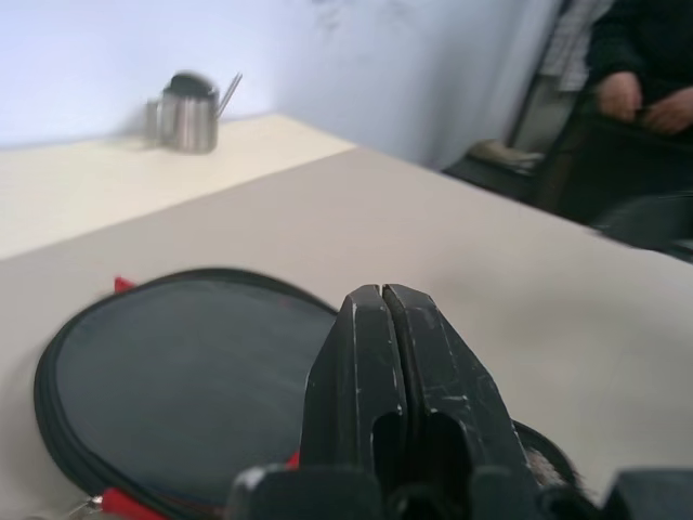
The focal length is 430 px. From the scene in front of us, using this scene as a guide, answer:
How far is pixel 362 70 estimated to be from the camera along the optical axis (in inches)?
35.95

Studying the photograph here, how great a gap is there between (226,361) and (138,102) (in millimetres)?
462

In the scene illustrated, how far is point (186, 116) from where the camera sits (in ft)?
1.758

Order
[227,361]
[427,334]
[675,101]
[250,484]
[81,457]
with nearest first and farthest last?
[250,484]
[427,334]
[81,457]
[227,361]
[675,101]

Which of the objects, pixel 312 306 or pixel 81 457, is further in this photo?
pixel 312 306

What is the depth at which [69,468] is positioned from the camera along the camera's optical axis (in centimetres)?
18.0

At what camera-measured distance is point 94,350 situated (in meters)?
0.235

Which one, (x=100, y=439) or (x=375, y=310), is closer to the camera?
(x=375, y=310)

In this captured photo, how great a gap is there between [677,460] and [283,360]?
254 mm

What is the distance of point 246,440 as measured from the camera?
0.213 meters

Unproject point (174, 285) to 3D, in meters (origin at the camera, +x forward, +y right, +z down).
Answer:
(0.299, -0.120, 0.015)

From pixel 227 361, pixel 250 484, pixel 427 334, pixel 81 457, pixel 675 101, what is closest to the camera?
pixel 250 484

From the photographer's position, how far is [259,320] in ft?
0.949

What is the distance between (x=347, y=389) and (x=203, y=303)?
248 millimetres

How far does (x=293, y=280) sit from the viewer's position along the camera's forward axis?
34.5 centimetres

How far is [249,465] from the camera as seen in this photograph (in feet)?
0.659

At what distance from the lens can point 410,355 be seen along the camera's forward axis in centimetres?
6.9

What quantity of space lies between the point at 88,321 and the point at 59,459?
8.9cm

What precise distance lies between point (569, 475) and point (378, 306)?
0.728 ft

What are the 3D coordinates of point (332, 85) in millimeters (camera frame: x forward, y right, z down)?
(869, -28, -367)

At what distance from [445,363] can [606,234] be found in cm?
17.6

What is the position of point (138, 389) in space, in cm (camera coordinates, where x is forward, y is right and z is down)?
(22.3, -10.9, 6.6)

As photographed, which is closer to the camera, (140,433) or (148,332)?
(140,433)
